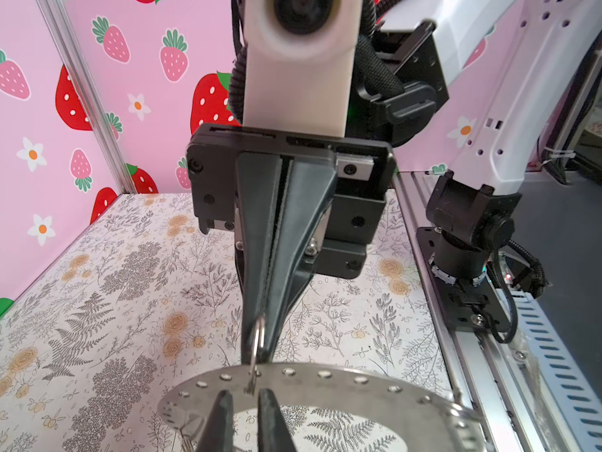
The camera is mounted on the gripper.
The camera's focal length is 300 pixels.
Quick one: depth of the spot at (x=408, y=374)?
Roughly 38.1 cm.

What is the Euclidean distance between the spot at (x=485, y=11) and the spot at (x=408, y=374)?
Roughly 34.1 cm.

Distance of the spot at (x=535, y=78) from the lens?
Roughly 34.9 cm.

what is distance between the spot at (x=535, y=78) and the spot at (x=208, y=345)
Roughly 47.3 cm.

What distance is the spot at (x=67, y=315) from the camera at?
Roughly 44.3 cm.

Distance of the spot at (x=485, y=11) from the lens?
Roughly 25.8 cm.

